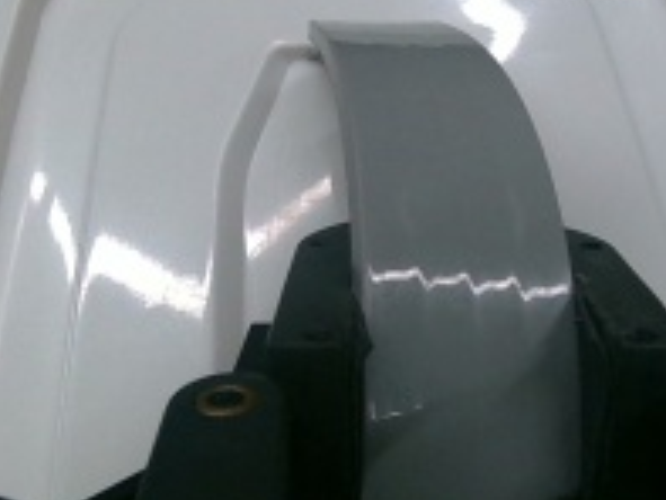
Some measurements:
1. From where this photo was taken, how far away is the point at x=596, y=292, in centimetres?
The camera is 8.7 cm from the point at x=596, y=292.
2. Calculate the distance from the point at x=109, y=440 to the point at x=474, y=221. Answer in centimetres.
10.7 cm
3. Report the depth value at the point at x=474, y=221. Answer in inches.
About 3.6 in from the camera.
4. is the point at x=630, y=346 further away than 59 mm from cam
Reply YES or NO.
YES
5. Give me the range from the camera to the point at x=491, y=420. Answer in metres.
I'd say 0.083 m.
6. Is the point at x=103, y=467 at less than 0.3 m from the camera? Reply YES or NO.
YES
